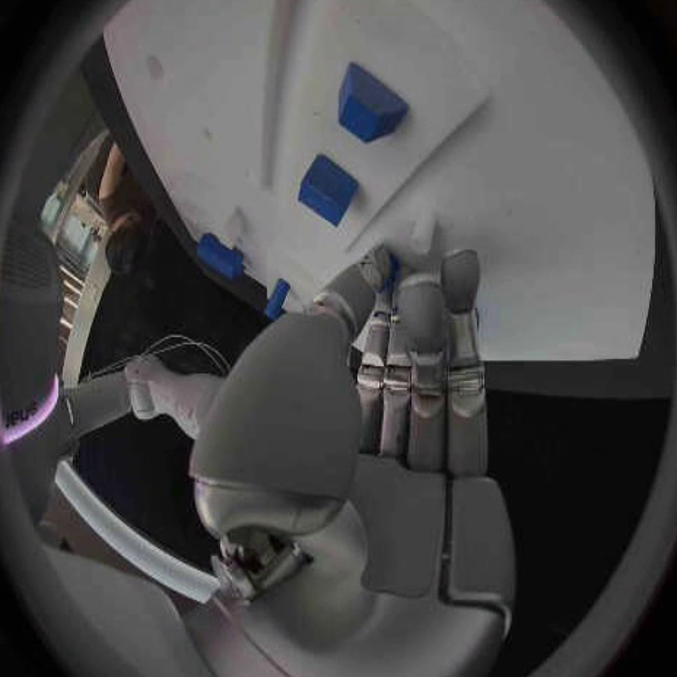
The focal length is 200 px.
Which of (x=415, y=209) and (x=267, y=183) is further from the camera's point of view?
(x=267, y=183)

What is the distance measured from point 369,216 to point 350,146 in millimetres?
31

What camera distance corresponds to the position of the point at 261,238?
178 millimetres

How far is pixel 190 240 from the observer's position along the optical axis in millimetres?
344

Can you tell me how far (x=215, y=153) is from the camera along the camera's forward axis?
91 mm

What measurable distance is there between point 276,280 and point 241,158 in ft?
0.465

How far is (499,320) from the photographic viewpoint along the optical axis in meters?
0.109

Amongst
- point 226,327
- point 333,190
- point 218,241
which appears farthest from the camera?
point 226,327

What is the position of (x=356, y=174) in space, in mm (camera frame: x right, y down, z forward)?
(8, -57, 74)

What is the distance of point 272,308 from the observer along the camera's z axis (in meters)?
0.208

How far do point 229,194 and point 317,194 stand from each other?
10.8 centimetres

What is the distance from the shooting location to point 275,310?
0.209 meters

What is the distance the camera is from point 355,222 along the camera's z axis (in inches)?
3.91

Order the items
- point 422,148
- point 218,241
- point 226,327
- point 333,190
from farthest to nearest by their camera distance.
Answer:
point 226,327 → point 218,241 → point 333,190 → point 422,148

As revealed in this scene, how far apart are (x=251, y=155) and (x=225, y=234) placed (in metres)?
0.096

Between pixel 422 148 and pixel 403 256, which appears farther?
pixel 403 256

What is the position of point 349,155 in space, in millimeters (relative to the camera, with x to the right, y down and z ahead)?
(4, -61, 68)

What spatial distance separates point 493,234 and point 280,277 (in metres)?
0.198

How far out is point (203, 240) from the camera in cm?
20.9

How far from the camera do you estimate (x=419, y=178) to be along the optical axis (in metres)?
0.068

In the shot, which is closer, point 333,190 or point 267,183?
point 333,190

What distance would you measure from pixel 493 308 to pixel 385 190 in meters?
0.094

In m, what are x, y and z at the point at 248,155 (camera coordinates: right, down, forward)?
(-0.050, -0.082, 0.085)
